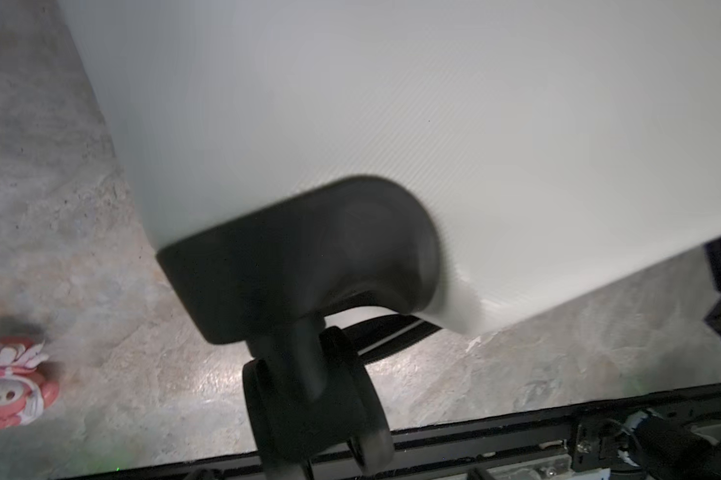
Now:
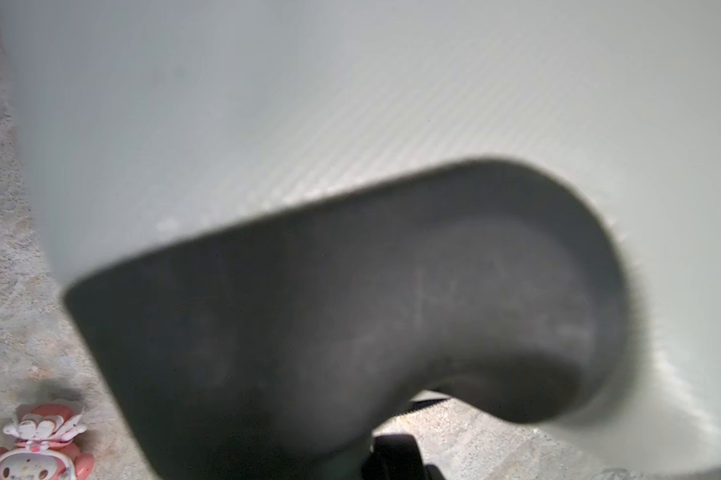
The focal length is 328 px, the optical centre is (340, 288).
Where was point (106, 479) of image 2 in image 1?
[73, 406]
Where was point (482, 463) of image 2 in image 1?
[421, 380]
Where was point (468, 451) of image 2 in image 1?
[407, 369]
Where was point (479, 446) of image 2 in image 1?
[417, 365]
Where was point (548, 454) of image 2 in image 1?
[478, 371]
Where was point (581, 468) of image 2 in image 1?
[508, 381]
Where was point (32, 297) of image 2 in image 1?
out of view
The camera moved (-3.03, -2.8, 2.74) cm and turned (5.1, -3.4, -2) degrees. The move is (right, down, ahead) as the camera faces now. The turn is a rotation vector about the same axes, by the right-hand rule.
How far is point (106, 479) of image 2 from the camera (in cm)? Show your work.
Same point in image 1: (73, 406)
Lens distortion: small, but non-square pixels can throw off triangulation
Depth by eye ≈ 24.6 cm
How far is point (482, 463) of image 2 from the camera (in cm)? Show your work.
Same point in image 1: (421, 380)
Lens distortion: small, but non-square pixels can throw off triangulation
Depth by eye ≈ 30.3 cm
